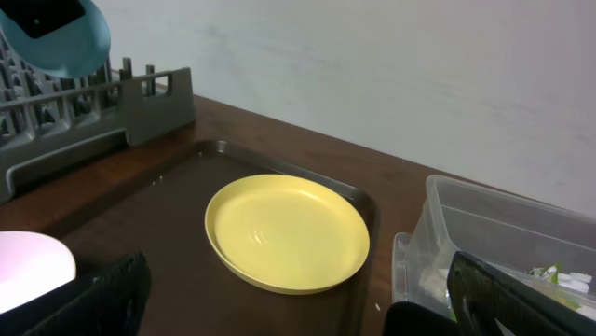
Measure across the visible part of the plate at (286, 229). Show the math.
Real size ≈ 18.1 cm
Edge pixels: (206, 214), (367, 255)
Apparent size = √((367 − 206)² + (255 − 214)²) = 166 px
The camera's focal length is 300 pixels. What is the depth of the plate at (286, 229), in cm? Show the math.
Distance from the camera = focal length × real size / apparent size = 300 × 18.1 / 166 = 32.7 cm
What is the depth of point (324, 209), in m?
0.393
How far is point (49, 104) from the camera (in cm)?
33.6
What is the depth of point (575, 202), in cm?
53.1
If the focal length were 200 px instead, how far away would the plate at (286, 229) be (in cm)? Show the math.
Distance from the camera = focal length × real size / apparent size = 200 × 18.1 / 166 = 21.8 cm
